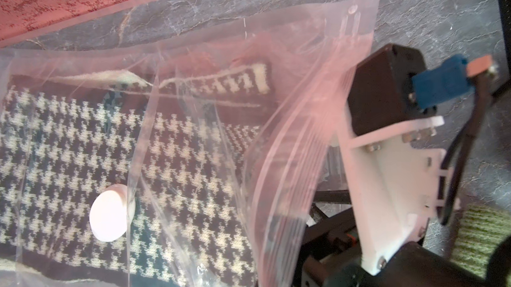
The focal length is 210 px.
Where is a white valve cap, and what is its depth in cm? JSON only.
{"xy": [111, 212], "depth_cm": 21.7}
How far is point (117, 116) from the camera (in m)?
0.243
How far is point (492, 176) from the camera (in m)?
0.218
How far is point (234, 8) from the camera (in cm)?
26.9
